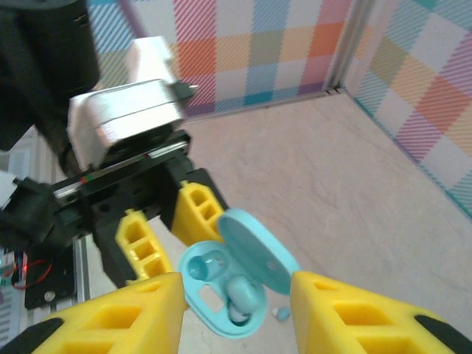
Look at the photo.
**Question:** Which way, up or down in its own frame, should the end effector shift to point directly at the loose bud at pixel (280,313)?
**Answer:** Down.

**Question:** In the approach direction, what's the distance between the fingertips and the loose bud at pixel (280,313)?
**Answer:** 233 millimeters.

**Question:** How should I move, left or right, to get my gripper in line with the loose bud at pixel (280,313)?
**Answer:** Right.

